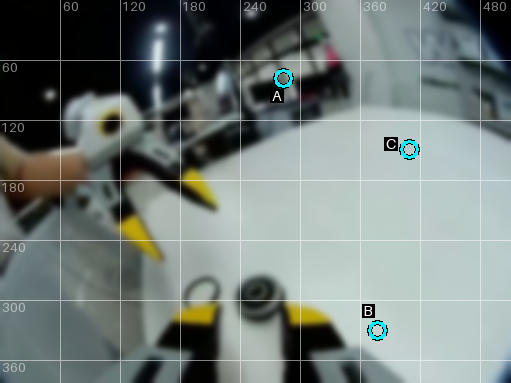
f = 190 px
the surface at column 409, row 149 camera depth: 31 cm
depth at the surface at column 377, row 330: 9 cm
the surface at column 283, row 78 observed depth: 328 cm
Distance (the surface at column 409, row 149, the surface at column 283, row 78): 368 cm
